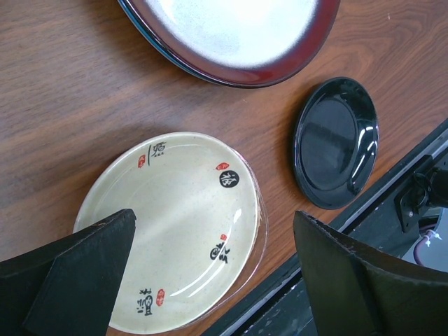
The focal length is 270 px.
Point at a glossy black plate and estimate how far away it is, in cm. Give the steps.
Pixel: (336, 140)
Edge pixels: (324, 209), (346, 77)
Size in pixels = √((346 − 324)² + (209 − 77)²) = 134 px
Physical size ≈ 14.8 cm
Depth = focal length × physical size ÷ size in pixels = 270 × 14.8 ÷ 134 = 29.8 cm
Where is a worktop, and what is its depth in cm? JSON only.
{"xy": [63, 105], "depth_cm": 18.0}
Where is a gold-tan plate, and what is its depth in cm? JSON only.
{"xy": [175, 224], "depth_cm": 21.6}
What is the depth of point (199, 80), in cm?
22.8
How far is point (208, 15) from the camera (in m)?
0.188
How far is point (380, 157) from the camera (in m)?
0.392
